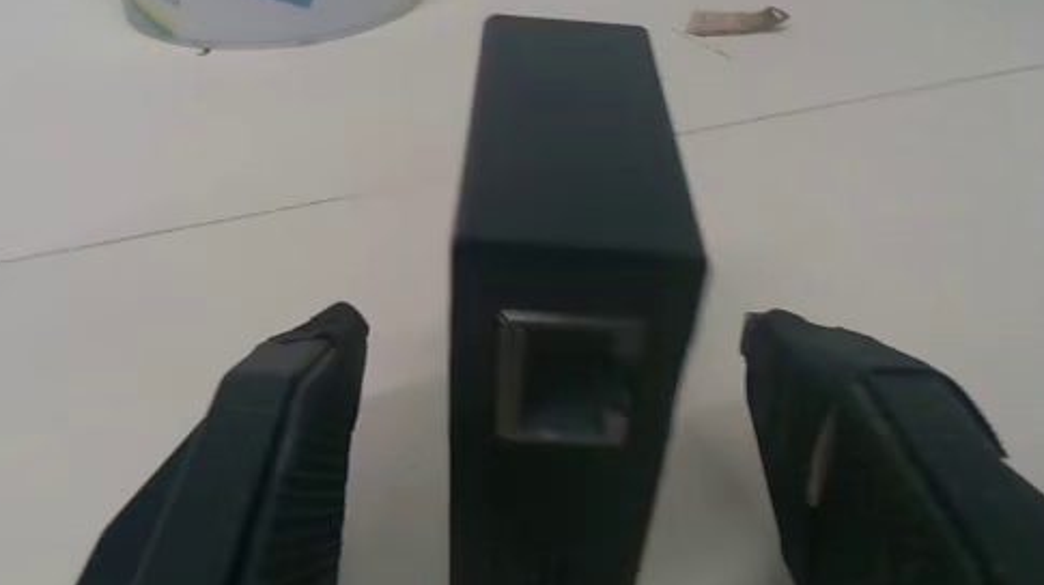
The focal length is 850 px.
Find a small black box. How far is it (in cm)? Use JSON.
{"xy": [569, 287], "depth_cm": 6.9}
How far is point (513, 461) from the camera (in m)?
0.08
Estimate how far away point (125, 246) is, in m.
0.17
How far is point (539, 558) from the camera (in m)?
0.09
